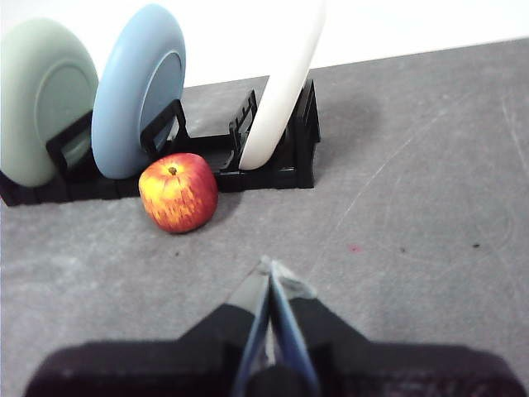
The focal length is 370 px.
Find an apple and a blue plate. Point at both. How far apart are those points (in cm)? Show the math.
Apple: at (178, 192), depth ≈ 32.8 cm
Blue plate: at (142, 80), depth ≈ 35.3 cm
Difference in the image plane ≈ 11.3 cm
Depth difference = 35.3 - 32.8 = 2.5 cm
Straight-line distance = √(difference in the image plane² + depth difference²) = √(11.3² + 2.5²) = 11.6 cm
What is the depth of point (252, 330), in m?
0.09
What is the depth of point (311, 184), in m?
0.39
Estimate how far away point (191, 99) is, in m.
0.72
